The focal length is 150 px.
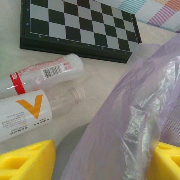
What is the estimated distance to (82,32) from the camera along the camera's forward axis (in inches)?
15.48

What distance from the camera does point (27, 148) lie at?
0.260 feet

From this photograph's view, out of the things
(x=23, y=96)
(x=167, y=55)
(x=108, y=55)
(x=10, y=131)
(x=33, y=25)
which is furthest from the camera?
(x=108, y=55)

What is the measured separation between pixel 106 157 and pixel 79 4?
441 millimetres

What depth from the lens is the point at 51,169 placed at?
0.088 meters

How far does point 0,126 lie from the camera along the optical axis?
0.754 ft

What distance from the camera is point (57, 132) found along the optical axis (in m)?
0.325

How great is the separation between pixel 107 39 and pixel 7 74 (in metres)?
0.269

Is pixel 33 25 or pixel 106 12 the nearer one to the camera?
pixel 33 25

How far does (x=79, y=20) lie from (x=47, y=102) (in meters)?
0.249

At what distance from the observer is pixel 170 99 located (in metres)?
0.079

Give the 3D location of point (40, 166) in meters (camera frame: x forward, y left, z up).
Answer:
(0.071, 0.023, -0.035)

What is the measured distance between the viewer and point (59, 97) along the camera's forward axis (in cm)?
30.1

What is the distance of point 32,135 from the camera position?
0.993ft

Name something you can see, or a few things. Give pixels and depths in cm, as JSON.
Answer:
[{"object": "red-labelled bottle", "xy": [34, 77], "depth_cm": 29.0}, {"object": "checkerboard", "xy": [80, 29], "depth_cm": 39.4}]

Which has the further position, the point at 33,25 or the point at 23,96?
the point at 33,25

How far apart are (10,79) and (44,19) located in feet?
0.549

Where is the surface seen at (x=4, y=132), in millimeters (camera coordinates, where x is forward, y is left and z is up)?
(235, 130, -65)
